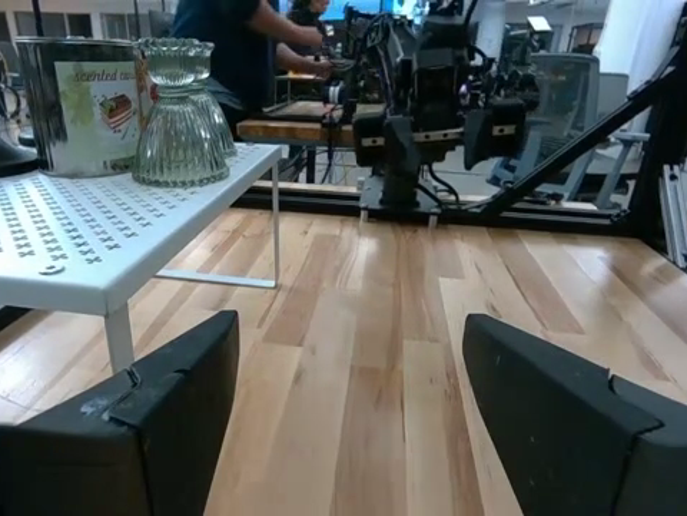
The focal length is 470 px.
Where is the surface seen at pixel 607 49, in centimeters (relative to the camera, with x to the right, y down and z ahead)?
(160.9, -127.5, 292.9)

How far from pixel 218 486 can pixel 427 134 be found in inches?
16.88

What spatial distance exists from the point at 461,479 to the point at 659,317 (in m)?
0.34

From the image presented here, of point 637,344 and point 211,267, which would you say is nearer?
point 637,344

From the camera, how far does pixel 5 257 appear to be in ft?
0.67

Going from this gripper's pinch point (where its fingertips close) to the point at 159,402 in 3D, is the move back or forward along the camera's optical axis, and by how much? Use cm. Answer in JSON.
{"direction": "back", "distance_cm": 4.7}

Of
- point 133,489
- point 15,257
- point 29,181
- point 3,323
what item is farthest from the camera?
point 3,323

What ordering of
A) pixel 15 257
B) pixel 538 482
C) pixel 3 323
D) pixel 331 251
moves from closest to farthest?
pixel 538 482 < pixel 15 257 < pixel 3 323 < pixel 331 251

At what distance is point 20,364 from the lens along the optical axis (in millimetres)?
348

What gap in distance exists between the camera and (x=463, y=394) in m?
0.36

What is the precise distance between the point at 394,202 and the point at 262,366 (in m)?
0.44

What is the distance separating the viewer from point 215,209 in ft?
0.95

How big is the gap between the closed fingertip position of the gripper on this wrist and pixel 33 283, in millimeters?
154

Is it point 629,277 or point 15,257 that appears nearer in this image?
point 15,257

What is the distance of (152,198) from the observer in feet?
0.96

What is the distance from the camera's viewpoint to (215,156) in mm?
328

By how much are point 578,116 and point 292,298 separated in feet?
7.15

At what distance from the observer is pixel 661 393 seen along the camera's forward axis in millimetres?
385

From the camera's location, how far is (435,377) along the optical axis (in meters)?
0.38

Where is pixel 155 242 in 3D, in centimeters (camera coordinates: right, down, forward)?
(-9.2, -0.7, 22.0)

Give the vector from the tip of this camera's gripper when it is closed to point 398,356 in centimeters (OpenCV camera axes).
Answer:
(4.4, 6.5, 29.5)

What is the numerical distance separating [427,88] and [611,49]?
3.04 m

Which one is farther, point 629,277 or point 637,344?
point 629,277

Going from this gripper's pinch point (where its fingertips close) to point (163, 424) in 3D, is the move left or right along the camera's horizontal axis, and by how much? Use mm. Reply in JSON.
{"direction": "left", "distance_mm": 29}

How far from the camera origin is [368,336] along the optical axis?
1.411 ft

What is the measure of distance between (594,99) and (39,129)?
7.760 ft

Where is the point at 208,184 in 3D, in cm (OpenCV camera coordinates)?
(-9.6, -5.2, 32.2)
